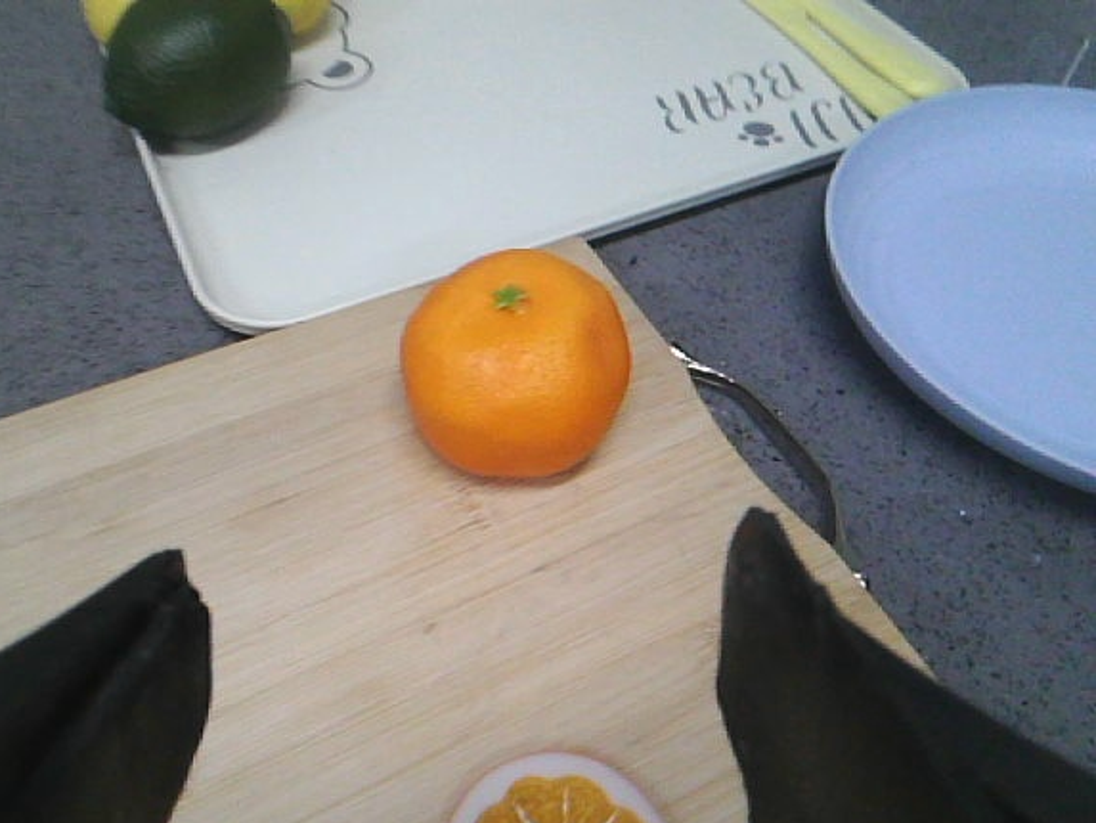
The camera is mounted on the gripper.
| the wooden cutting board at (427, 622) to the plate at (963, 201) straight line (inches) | 12.0 |
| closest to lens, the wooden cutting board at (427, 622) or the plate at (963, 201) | wooden cutting board |
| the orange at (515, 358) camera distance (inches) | 10.8 |
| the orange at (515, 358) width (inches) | 2.8 |
